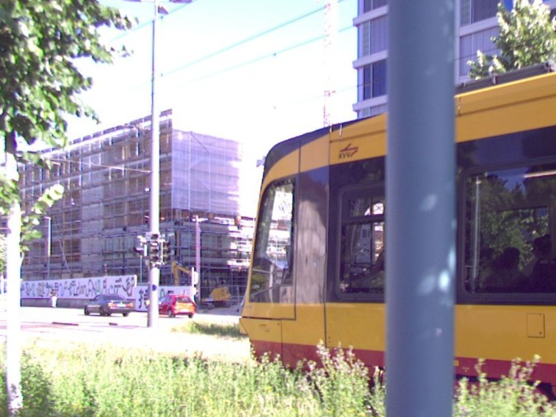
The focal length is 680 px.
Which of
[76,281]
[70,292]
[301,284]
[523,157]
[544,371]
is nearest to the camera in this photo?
[544,371]

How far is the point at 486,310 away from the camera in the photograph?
6240mm

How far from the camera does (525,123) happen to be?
6164mm

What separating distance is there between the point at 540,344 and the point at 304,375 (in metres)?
3.01

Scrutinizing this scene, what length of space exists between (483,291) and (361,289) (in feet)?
5.05

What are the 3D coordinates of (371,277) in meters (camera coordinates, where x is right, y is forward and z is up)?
(1.03, 7.36, -0.74)

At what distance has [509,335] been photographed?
237 inches

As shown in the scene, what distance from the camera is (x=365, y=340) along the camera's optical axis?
7371mm

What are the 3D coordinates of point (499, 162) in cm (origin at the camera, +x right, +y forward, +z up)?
(208, 623, 42)

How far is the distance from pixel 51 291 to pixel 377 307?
7624 centimetres

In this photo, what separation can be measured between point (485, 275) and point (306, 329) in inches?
97.8

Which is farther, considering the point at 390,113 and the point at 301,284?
the point at 301,284

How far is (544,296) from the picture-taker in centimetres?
581

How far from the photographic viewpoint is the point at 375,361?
7238 mm

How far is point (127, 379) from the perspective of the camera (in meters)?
9.10

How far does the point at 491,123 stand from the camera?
647 centimetres

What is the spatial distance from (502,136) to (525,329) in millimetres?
1797

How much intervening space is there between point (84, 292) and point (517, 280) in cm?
6692

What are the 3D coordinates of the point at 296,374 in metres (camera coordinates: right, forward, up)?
(0.22, 7.82, -1.89)

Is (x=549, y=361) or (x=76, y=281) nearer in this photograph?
(x=549, y=361)

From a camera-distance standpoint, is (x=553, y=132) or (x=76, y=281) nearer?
(x=553, y=132)

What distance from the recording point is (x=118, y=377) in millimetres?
8667

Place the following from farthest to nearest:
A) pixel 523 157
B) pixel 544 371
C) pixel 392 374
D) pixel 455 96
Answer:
pixel 392 374 → pixel 523 157 → pixel 544 371 → pixel 455 96
